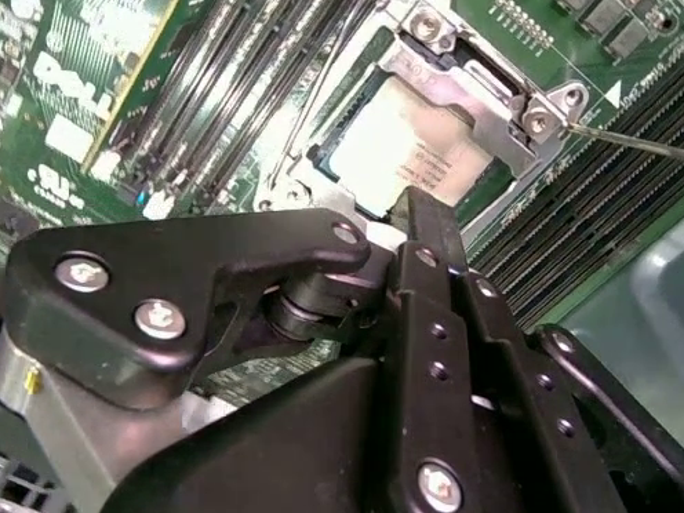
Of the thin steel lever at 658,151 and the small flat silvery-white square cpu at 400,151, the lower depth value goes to the thin steel lever.
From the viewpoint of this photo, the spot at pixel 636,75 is 0.165 m away.
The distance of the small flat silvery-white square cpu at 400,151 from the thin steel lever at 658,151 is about 0.076 m.
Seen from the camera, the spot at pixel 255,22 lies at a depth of 0.165 m.
